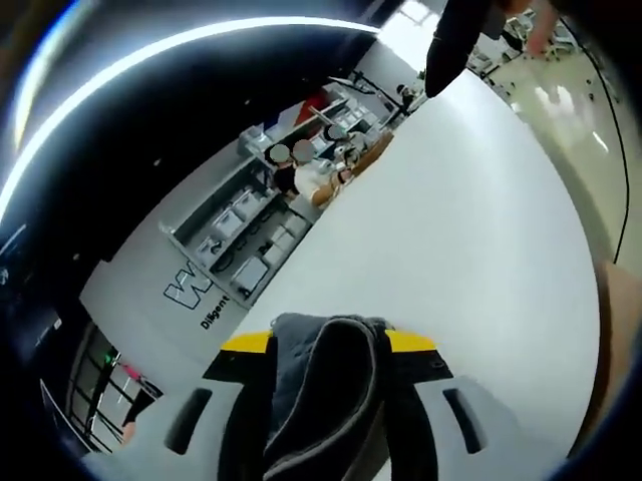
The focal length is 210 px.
The 3D distance between the spot at (197, 256) and the towel at (326, 386) comes to 94 in.
In the real scene, the spot at (450, 337) and the spot at (147, 262) are separated by 122 in, point to point.
The towel at (326, 386) has a depth from the camera of 4 in.
Between the spot at (147, 262) and the spot at (190, 192), the object deeper in the scene is the spot at (190, 192).
The distance between the lens and the spot at (465, 230) is 7 in.
